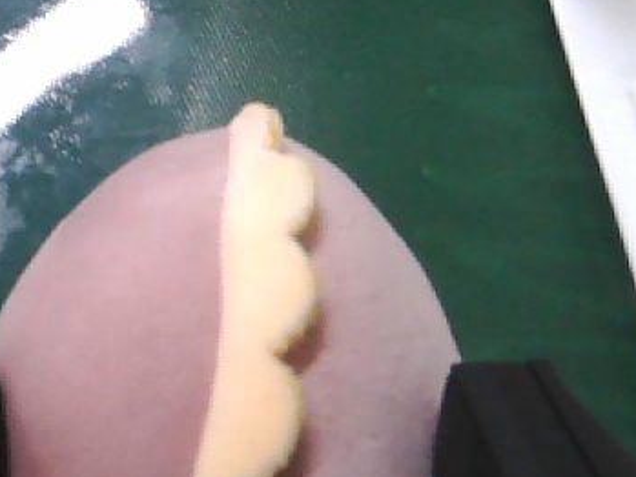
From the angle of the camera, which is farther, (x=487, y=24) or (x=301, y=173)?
(x=487, y=24)

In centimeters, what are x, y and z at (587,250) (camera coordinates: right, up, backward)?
(5.8, -0.2, -20.3)

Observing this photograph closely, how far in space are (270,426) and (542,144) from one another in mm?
128

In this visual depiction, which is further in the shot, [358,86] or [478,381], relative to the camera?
[358,86]

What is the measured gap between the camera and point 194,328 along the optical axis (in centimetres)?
10.8

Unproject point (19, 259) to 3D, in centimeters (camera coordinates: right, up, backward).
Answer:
(-6.3, -0.5, -18.6)

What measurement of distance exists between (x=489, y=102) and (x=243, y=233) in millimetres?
115

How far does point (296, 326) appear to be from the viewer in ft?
0.358

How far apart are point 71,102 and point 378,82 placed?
0.071 metres

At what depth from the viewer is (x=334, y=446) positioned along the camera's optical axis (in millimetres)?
109

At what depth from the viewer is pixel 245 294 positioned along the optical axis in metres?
0.110

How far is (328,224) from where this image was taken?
4.63 inches

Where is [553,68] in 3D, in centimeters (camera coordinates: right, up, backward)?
(5.5, 4.0, -21.8)

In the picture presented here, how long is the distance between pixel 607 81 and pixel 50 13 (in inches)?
4.98

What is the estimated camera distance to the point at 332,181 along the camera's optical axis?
0.122m

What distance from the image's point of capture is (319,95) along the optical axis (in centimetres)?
20.8

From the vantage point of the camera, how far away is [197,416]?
0.104m

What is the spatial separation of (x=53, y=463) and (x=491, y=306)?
0.115 meters

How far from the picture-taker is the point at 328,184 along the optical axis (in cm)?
12.1

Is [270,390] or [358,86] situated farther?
[358,86]
